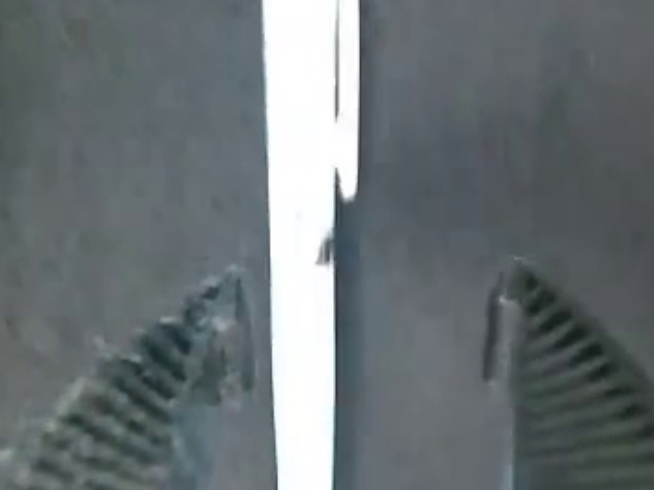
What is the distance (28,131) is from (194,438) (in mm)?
66

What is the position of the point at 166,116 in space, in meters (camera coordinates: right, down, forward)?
(-0.027, -0.022, 0.141)

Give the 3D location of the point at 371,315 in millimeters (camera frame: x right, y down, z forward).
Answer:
(8, 13, 157)

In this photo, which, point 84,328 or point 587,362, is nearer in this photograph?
point 587,362

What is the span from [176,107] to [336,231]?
3.5cm

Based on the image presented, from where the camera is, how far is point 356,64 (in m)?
0.137

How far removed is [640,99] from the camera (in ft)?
0.460

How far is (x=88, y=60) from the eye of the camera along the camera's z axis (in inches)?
5.41

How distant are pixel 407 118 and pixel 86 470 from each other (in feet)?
0.253

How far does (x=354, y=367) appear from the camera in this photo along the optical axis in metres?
0.162

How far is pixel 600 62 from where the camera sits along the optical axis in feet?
0.452

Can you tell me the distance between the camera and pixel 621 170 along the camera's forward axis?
0.146 metres

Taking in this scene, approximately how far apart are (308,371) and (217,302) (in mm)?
42

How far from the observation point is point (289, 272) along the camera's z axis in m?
0.151

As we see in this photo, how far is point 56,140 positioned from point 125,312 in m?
0.034

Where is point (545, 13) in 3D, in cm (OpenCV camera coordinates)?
(3.5, -3.7, 13.4)

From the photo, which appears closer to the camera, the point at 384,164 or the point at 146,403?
the point at 146,403

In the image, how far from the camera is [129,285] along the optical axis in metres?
0.155

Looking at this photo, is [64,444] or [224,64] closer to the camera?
[64,444]

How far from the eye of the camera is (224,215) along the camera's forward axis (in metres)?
0.149
